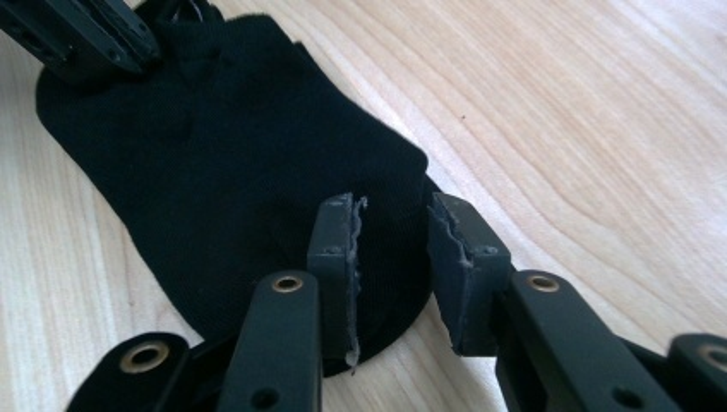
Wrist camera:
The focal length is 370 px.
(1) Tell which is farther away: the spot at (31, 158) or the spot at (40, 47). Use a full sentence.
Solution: Between the spot at (31, 158) and the spot at (40, 47), the greater distance from the camera belongs to the spot at (31, 158).
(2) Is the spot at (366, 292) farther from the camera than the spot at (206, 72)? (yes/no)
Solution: No
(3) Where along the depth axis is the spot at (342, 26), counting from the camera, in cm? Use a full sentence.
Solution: The z-distance from the camera to the spot at (342, 26) is 16.3 cm.
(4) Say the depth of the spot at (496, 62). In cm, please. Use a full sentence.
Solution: In camera coordinates, the spot at (496, 62) has a depth of 14.8 cm.
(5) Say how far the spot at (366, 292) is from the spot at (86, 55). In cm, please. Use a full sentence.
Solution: The 3D distance between the spot at (366, 292) and the spot at (86, 55) comes to 11.0 cm.
